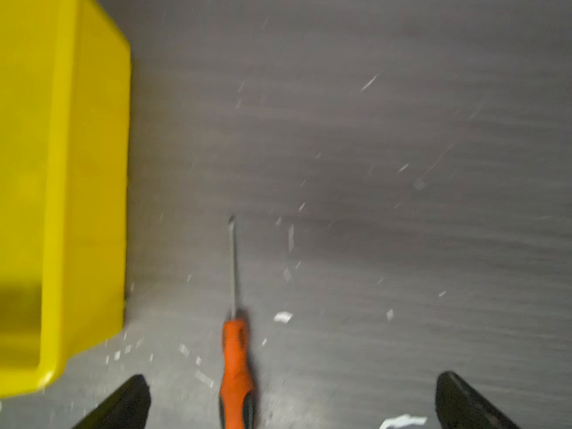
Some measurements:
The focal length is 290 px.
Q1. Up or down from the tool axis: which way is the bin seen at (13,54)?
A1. up

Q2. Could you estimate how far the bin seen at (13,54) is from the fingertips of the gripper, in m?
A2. ~0.315 meters

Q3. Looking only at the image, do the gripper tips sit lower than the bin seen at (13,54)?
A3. yes

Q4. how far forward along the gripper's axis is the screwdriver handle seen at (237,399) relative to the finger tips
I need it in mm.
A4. ~65 millimeters

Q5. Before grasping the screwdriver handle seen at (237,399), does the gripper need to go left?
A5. yes

